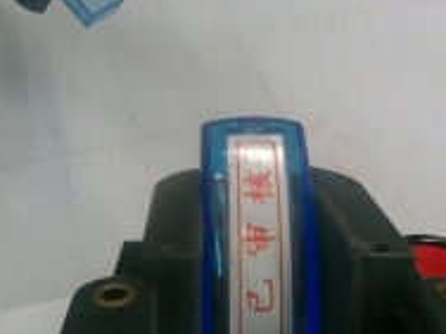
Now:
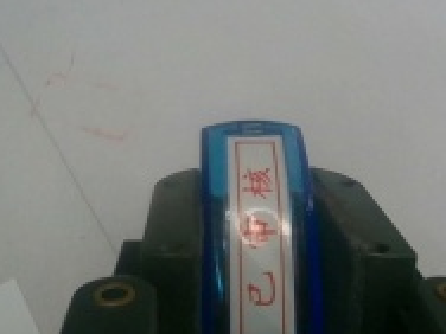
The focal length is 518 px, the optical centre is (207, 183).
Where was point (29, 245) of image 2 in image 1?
hidden
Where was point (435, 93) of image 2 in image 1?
out of view
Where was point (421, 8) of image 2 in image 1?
out of view
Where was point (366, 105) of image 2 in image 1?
out of view
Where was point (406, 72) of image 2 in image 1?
out of view
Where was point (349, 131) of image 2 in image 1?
out of view
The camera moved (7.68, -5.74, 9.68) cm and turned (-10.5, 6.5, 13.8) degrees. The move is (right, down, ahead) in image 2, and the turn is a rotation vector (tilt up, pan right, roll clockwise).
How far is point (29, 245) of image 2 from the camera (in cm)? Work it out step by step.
In image 1: hidden, so can't triangulate
Depth by eye ≈ 18.6 cm
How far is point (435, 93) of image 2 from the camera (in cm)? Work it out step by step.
In image 1: out of view, so can't triangulate
Depth by eye ≈ 21.5 cm
